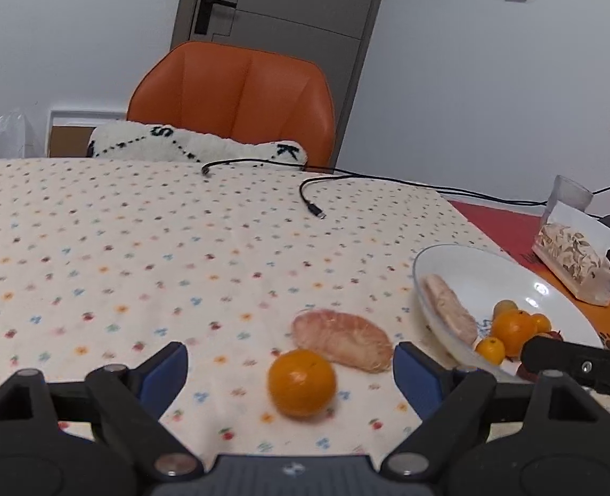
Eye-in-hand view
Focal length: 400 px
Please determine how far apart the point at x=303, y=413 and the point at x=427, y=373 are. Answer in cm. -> 10.6
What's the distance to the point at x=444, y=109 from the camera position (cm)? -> 127.6
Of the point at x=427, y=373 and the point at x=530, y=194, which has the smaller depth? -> point at x=427, y=373
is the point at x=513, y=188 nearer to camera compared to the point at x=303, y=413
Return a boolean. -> False
